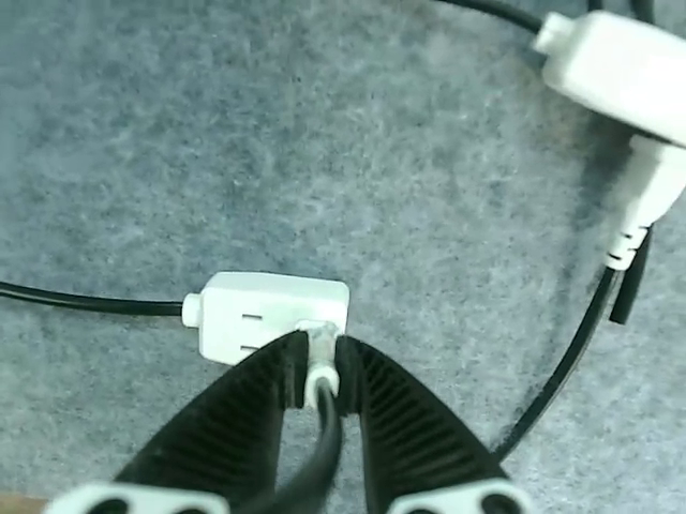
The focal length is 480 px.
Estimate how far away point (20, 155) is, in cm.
16.0
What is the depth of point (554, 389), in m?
0.177
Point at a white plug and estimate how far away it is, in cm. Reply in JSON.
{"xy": [241, 311], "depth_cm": 15.8}
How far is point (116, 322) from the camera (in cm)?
18.1
